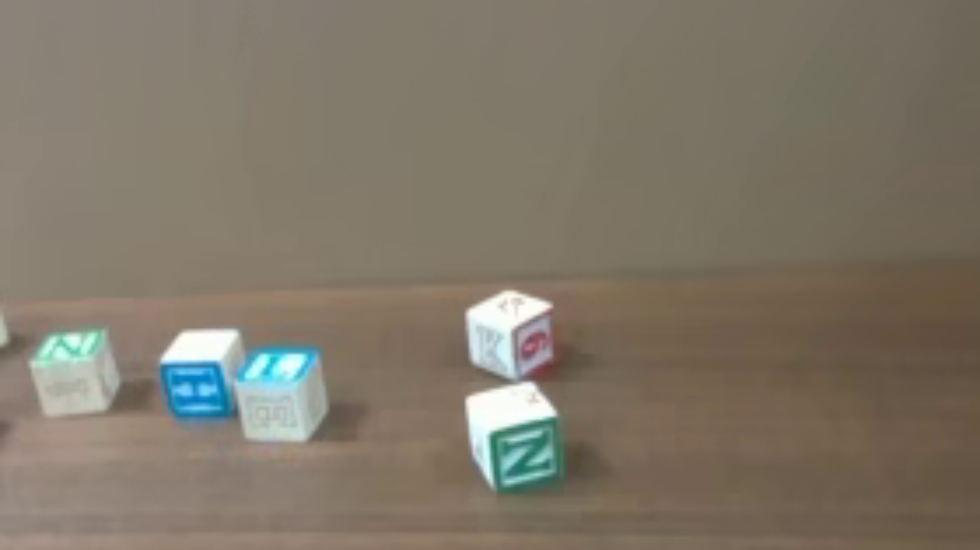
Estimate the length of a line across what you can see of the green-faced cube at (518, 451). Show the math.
Physical size ≈ 4.2 cm
Opposite edges: (505, 386), (526, 489)
Apparent size = √((526 − 505)² + (489 − 386)²) = 105 px
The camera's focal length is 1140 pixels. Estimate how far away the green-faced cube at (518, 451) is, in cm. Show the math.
Depth = focal length × physical size / apparent size = 1140 × 4.2 / 105 = 45.6 cm
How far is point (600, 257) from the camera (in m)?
0.642
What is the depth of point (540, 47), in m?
0.594
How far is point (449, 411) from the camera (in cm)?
51.5
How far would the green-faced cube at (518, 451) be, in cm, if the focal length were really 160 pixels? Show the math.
Depth = focal length × physical size / apparent size = 160 × 4.2 / 105 = 6.4 cm
